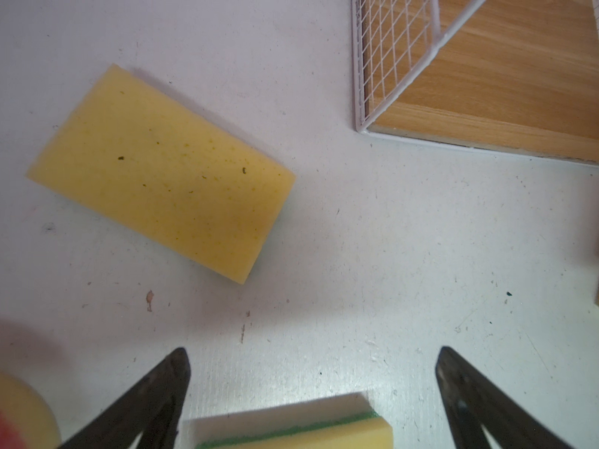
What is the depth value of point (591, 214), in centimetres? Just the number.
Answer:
24.0
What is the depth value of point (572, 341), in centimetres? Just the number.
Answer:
21.4
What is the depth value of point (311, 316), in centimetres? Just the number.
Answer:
16.7
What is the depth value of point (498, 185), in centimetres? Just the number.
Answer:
21.7
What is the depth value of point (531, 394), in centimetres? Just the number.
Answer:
19.8
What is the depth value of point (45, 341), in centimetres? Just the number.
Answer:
13.6
